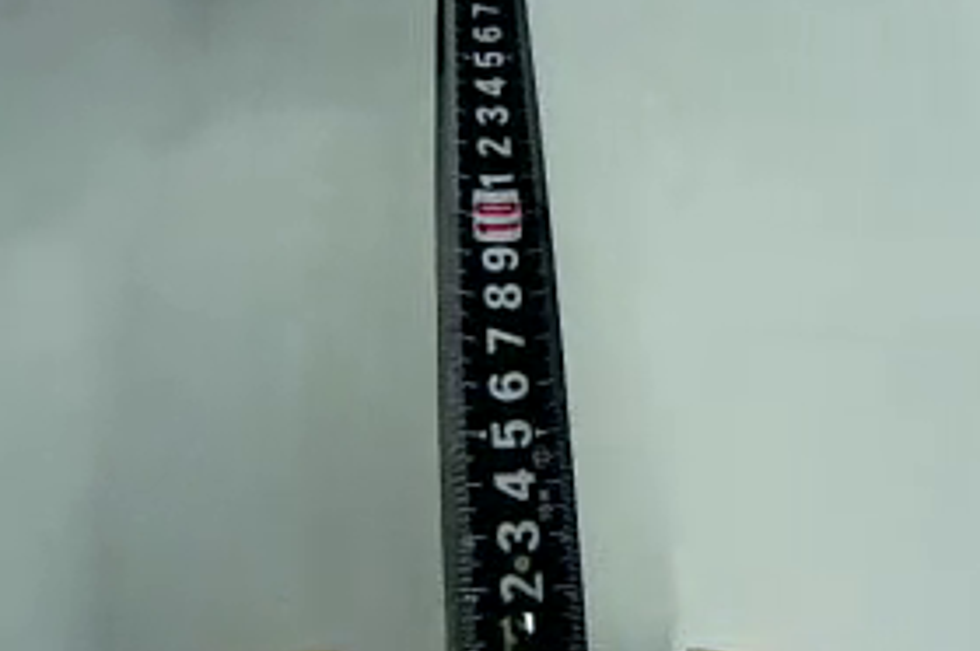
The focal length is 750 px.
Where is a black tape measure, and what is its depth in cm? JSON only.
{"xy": [509, 453], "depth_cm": 13.9}
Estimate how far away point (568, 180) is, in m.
0.184
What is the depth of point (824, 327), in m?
0.163
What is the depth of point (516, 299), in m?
0.153
